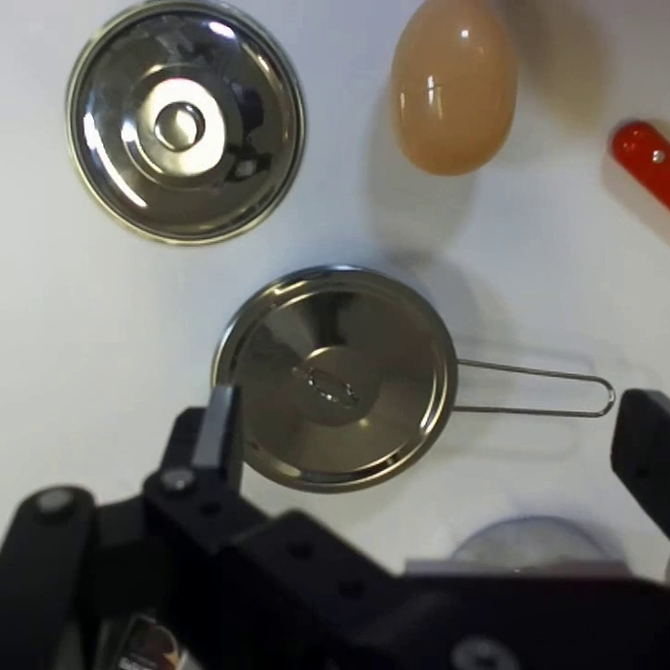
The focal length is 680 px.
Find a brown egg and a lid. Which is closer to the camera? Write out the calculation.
Brown egg: pixel (456, 59), depth ≈ 22.3 cm
Lid: pixel (187, 113), depth ≈ 26.3 cm
Compare the depths: 22.3 < 26.3
Answer: brown egg
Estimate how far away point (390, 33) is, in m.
0.257
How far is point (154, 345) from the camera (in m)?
0.297
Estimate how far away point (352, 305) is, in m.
0.268
